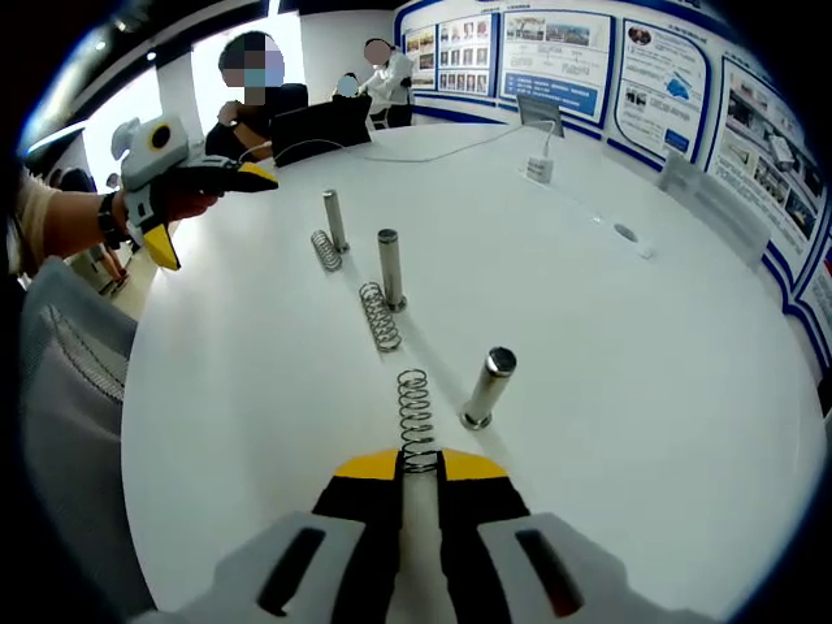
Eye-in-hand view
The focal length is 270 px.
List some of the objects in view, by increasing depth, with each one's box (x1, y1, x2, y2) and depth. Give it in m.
silver metal pin: [460, 347, 517, 430]; 0.092 m
silver metal pin: [378, 229, 407, 312]; 0.180 m
silver metal pin: [322, 190, 350, 254]; 0.190 m
white power adapter: [526, 156, 554, 185]; 0.340 m
black laptop: [270, 96, 372, 168]; 0.440 m
gray mesh chair: [516, 95, 564, 138]; 1.286 m

